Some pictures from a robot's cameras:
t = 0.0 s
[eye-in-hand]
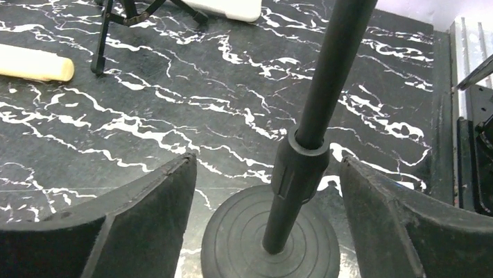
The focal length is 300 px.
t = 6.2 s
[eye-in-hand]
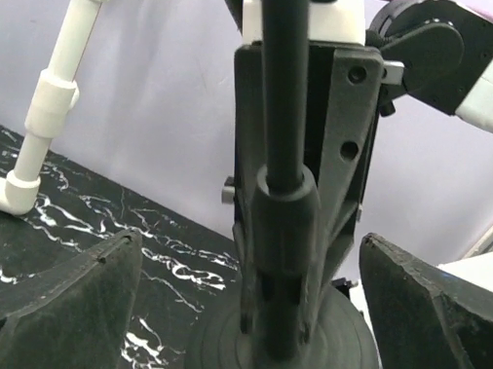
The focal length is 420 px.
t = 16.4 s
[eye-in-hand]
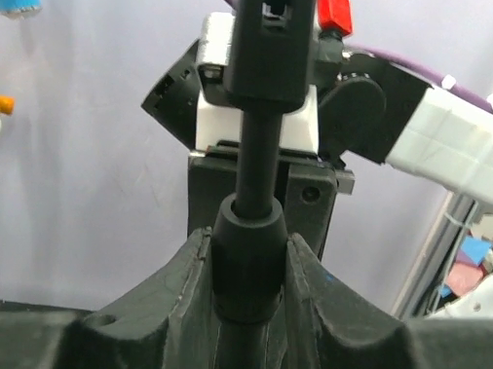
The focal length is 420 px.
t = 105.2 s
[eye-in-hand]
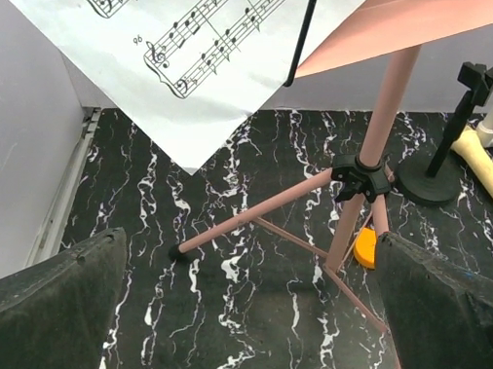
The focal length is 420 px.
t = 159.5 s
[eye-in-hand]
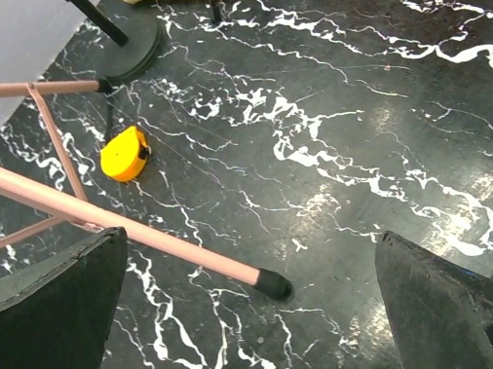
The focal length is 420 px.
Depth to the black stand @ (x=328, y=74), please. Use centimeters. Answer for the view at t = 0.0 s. 10.0 cm.
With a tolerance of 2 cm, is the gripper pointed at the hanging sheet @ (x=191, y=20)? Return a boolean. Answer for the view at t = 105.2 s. False
